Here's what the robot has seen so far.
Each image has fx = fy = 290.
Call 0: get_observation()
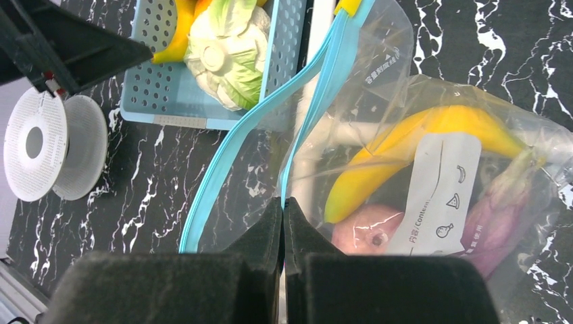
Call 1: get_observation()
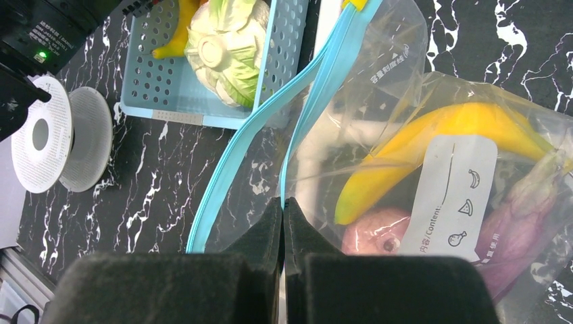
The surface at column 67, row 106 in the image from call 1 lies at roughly 17.9 inches from the camera.
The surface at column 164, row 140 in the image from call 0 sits 17.7 inches from the camera.
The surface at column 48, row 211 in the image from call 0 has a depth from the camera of 22.6 inches.
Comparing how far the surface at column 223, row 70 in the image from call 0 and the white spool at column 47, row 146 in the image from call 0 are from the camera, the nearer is the surface at column 223, row 70 in the image from call 0.
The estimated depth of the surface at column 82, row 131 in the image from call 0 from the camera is 21.0 inches.
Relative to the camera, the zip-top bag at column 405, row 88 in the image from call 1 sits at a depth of 10.8 inches.
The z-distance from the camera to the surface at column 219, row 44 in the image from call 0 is 12.0 inches.
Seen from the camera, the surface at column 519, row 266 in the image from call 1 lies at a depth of 9.4 inches.
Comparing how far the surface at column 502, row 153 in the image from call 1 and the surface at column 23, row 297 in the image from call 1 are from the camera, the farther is the surface at column 23, row 297 in the image from call 1.
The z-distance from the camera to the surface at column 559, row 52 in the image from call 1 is 9.5 inches.
